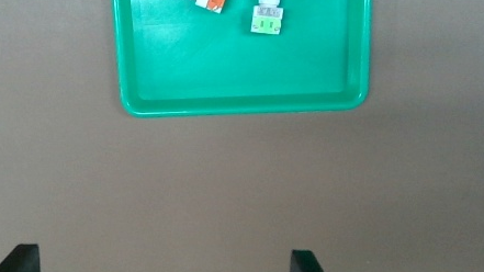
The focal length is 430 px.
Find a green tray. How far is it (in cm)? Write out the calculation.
Position in the image: (190, 59)
Edges: (116, 25), (369, 8)
Apparent size = √((369 − 116)² + (25 − 8)²) = 254 px
Real size ≈ 33.2 cm
Distance = focal length × real size ÷ apparent size = 430 × 33.2 ÷ 254 = 56.2 cm
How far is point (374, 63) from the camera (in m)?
0.586
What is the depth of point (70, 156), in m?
0.640
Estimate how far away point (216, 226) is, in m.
0.654
